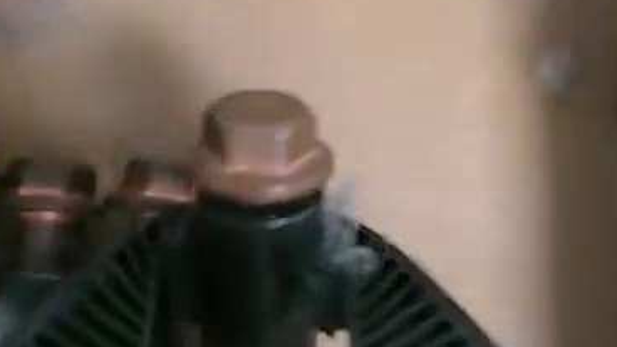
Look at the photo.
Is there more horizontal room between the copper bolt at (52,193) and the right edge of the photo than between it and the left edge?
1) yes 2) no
1

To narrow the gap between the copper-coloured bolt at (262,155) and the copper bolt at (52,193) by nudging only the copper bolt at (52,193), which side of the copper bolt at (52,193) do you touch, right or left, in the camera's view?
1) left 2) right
1

